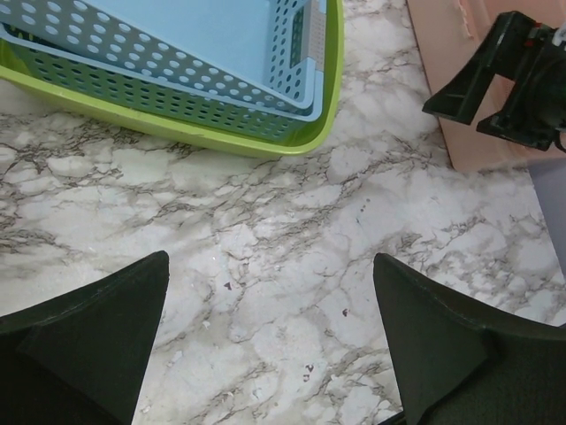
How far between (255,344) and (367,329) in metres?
0.150

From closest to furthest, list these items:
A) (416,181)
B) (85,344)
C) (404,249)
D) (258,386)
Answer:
1. (85,344)
2. (258,386)
3. (404,249)
4. (416,181)

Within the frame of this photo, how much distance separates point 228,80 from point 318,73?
117 mm

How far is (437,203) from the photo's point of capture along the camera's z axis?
1.744 ft

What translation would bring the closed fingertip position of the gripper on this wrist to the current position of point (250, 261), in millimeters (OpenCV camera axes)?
(-34, 33, 252)

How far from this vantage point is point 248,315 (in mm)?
388

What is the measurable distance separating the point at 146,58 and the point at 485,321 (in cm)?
31.4

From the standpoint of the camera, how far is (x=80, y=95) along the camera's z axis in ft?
0.948

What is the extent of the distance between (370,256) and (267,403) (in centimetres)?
22.0

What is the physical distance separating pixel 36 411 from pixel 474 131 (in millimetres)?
560

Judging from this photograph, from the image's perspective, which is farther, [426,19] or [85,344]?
[426,19]

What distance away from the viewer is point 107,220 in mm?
353

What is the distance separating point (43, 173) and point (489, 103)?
535mm

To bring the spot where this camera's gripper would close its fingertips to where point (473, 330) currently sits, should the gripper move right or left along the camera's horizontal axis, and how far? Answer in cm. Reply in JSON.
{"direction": "right", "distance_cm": 4.5}

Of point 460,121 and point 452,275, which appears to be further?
point 452,275

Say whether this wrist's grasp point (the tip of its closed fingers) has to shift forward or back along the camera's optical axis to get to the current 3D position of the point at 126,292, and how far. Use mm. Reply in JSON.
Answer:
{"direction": "back", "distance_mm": 40}

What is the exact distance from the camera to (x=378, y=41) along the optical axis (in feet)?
1.810

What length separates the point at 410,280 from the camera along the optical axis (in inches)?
4.26

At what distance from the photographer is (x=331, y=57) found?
41.3 centimetres

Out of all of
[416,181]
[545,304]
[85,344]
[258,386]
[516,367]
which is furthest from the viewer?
[545,304]

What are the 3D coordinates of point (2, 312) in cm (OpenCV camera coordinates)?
(-25.3, 8.5, 30.6)

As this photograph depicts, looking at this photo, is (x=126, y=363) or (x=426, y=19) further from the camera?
(x=426, y=19)

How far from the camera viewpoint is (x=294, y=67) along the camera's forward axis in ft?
1.245

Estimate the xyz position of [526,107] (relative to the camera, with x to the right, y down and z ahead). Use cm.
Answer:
(22.9, -10.4, 32.7)

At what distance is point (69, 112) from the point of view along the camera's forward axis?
14.09 inches

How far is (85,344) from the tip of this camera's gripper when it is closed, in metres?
0.077

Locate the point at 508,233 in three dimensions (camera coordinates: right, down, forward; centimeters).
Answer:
(37.5, 2.8, 58.0)
